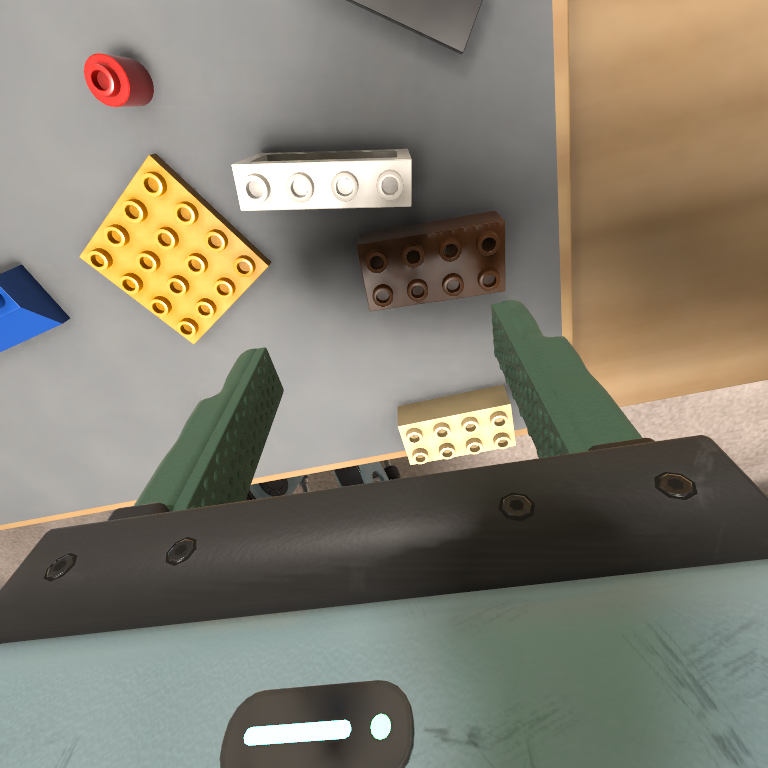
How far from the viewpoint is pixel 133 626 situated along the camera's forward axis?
0.184 feet

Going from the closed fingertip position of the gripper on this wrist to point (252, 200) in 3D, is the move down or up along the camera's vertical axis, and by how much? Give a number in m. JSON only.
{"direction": "up", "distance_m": 0.053}

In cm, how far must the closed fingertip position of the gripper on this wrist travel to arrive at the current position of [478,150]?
9.9

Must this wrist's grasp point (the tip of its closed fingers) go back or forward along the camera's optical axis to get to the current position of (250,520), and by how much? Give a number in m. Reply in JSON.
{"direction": "back", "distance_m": 0.086}

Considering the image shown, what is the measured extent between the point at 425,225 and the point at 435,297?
32 millimetres

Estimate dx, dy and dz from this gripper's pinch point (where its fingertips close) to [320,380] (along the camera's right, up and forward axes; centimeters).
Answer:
(-3.6, -1.0, 9.2)

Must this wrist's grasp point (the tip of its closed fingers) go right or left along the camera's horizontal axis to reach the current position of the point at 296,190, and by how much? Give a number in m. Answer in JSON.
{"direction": "left", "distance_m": 0.030}

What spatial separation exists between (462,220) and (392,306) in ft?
0.160

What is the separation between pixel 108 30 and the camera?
6.19 inches

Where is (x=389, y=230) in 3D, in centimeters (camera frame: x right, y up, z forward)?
(0.3, 7.1, 19.3)

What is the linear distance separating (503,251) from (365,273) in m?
0.061

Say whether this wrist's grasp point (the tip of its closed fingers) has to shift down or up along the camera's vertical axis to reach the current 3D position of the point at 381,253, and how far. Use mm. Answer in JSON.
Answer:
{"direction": "up", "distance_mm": 43}

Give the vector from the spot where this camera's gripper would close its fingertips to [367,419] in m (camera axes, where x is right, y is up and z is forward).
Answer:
(-0.009, -0.034, 0.108)

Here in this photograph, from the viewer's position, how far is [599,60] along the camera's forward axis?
0.550ft

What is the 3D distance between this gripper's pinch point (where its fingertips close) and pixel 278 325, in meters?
0.093

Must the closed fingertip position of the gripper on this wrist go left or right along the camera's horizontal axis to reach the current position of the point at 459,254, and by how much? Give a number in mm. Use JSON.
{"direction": "right", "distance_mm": 33}

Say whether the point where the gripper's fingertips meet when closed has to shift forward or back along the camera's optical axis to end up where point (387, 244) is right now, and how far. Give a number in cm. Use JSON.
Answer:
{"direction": "forward", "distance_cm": 2.9}

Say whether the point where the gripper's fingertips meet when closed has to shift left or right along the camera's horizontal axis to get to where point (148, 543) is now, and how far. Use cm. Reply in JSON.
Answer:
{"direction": "left", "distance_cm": 3.6}

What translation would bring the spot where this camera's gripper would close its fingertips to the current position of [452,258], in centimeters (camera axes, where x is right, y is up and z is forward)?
(3.1, 4.1, 2.8)

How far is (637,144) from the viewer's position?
184mm
